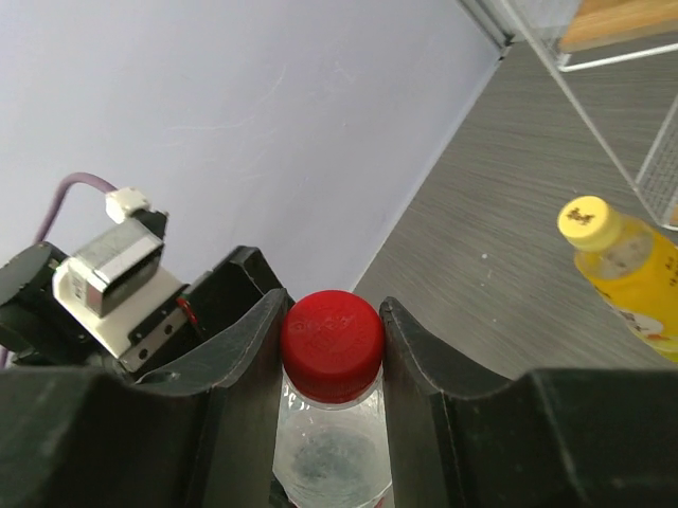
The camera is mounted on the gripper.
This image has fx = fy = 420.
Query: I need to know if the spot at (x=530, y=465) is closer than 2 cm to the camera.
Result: No
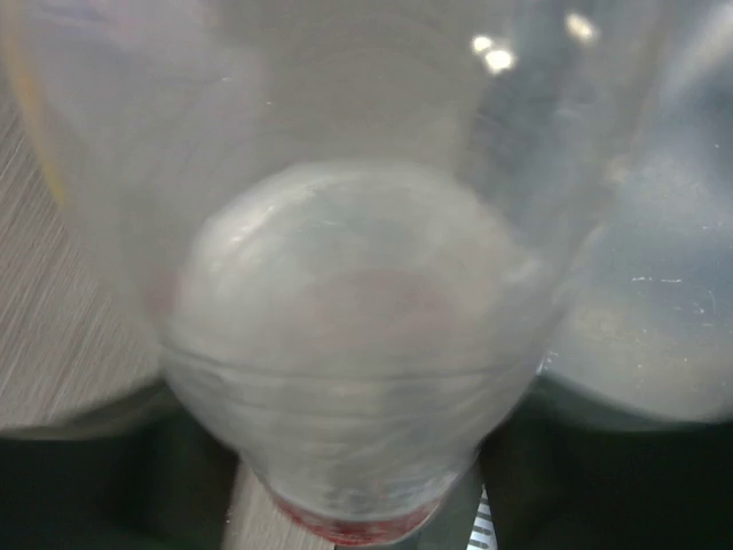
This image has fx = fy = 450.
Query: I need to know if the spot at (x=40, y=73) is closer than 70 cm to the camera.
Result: Yes
